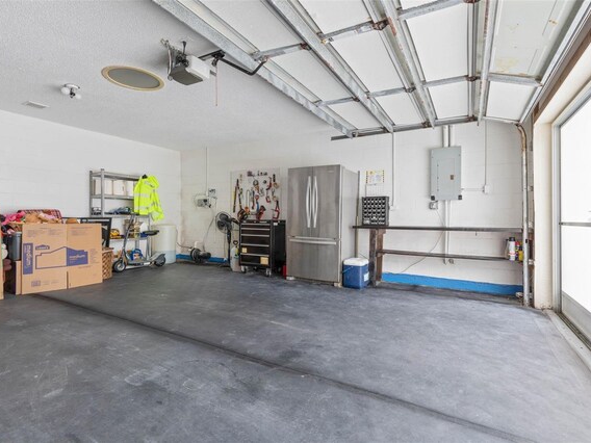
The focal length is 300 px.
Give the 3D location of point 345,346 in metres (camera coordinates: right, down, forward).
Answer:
(0.43, 1.07, 2.57)

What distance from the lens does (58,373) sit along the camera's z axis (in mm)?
2072

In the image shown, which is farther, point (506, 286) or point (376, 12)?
point (506, 286)

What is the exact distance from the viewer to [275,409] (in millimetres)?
1724

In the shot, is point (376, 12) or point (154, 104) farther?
point (154, 104)

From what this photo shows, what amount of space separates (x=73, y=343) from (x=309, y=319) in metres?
2.17

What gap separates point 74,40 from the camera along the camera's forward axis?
284 centimetres

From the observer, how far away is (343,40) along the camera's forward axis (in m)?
2.46

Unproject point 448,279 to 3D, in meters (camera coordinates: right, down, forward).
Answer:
(2.39, 0.90, 4.72)

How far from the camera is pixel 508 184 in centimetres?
434

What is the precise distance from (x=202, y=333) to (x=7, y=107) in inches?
194

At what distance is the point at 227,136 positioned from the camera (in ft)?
20.5

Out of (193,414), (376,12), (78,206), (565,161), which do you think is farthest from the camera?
(78,206)

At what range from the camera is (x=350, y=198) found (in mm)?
5163

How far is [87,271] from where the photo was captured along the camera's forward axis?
479 cm

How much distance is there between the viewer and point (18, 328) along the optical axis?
291 cm

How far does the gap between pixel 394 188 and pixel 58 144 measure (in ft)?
19.9

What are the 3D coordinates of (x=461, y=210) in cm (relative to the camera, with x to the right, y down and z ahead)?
(253, -16, 464)

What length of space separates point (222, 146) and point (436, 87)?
4963 mm

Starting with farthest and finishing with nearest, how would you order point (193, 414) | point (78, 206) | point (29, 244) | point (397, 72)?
point (78, 206) > point (29, 244) > point (397, 72) > point (193, 414)

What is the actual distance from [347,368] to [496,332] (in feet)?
5.68

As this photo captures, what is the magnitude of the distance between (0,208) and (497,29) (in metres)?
6.77
